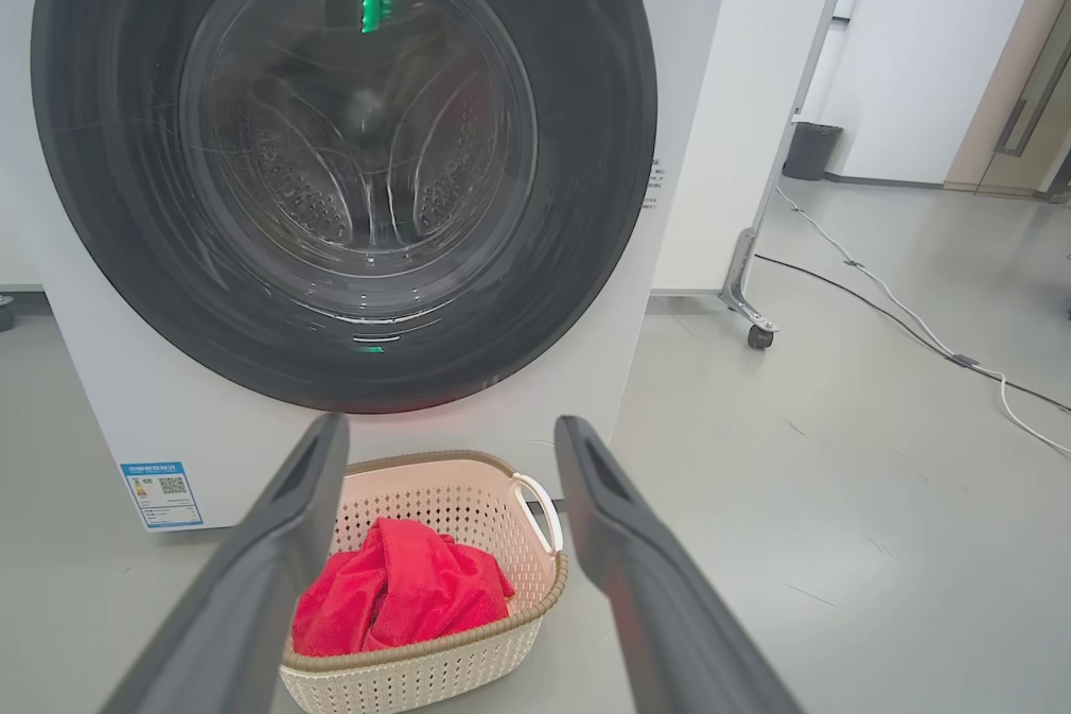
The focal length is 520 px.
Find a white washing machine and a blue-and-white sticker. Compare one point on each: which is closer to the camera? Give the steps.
White washing machine: pixel (339, 161), depth: about 46.5 cm
Blue-and-white sticker: pixel (156, 480), depth: about 55.7 cm
Comparison: 46.5 < 55.7
Answer: white washing machine
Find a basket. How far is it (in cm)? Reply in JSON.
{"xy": [453, 490], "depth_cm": 58.0}
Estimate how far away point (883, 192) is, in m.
2.679
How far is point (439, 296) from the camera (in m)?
0.497
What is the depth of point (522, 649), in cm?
44.5
